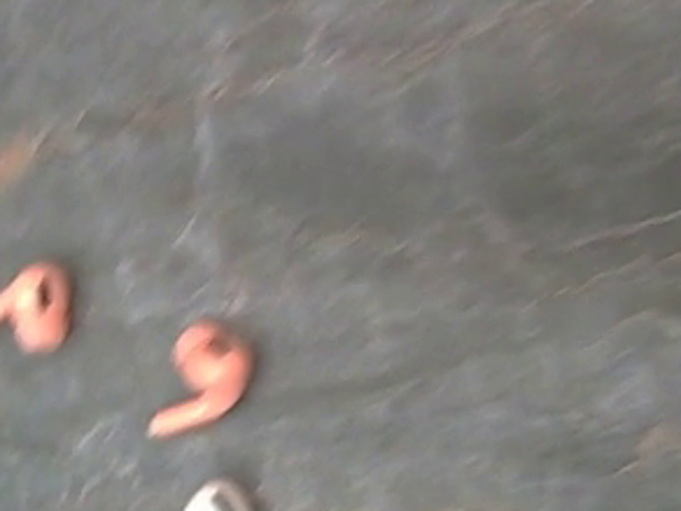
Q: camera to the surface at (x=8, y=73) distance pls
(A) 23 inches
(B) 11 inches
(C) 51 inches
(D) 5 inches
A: B
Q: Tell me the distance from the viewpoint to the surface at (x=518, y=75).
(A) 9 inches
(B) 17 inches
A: A
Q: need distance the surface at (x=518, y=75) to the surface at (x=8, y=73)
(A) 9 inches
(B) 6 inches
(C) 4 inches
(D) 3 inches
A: B
